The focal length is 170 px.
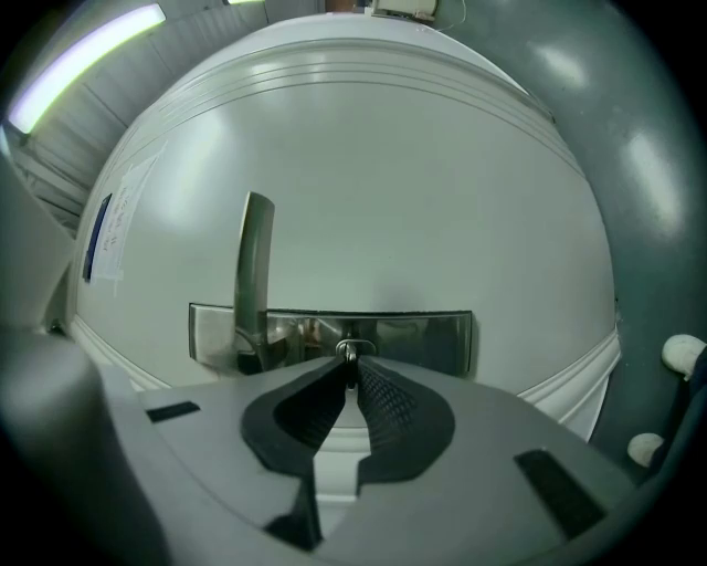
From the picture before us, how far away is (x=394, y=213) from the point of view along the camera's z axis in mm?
176

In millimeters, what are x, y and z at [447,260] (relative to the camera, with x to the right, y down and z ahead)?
(104, -21, 170)

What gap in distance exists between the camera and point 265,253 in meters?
0.114

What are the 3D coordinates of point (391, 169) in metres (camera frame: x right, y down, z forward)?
(0.047, -0.138, 0.185)

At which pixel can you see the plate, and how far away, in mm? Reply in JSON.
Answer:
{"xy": [420, 336], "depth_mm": 150}

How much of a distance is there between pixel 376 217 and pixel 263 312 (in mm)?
144

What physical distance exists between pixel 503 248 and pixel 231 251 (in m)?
0.338

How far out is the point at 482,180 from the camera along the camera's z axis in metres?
0.188

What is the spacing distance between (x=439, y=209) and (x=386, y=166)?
8.6cm

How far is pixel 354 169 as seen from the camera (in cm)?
18.4

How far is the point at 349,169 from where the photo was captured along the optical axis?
0.183 metres

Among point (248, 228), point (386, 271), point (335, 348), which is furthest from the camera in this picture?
point (386, 271)

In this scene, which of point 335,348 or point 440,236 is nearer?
point 335,348

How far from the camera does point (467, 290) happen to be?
16.6 cm

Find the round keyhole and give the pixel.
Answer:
(349, 350)

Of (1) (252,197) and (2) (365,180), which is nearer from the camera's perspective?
(1) (252,197)

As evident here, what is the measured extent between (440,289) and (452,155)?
20.4cm

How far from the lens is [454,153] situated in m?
0.194

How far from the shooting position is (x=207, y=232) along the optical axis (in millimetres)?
170
